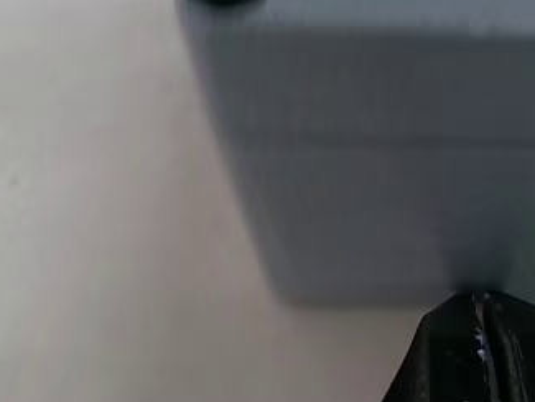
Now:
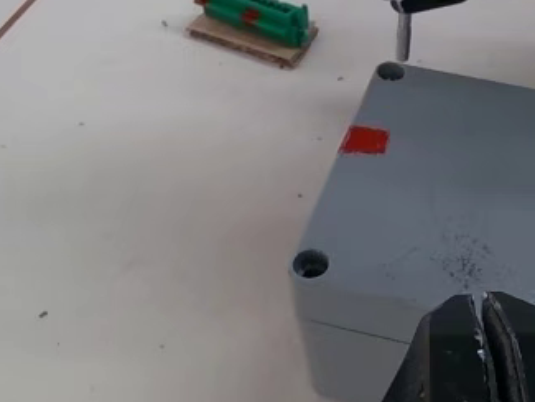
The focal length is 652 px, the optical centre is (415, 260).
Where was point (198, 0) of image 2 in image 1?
out of view
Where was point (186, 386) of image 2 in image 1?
[63, 240]
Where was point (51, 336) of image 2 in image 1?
out of view
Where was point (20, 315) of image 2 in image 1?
out of view
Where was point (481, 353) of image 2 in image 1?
on the gripper
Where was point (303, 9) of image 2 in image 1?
out of view
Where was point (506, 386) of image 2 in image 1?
on the gripper
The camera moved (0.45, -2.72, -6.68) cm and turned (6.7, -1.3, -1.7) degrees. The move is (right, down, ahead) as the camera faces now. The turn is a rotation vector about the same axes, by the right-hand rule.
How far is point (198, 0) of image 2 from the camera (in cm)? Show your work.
Match in image 1: out of view, so can't triangulate
Estimated depth: about 26.9 cm
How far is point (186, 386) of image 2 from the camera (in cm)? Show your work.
Match in image 1: (63, 240)
Lens distortion: small
With the camera's turn undone = (63, 240) rotated by (-6.7, 1.3, 1.7) degrees = (81, 306)
Disparity in x = 81 - 186 = -105 px
Pixels from centre = 81 - 415 = -334 px
Depth = (focal length * move right - pixels from centre * move ahead) / disparity = (652 * 0.45 - (-334) * (-6.68)) / (-105) = (293.4 - 2231.12) / (-105) = -1937.72 / (-105) = 18.5 cm
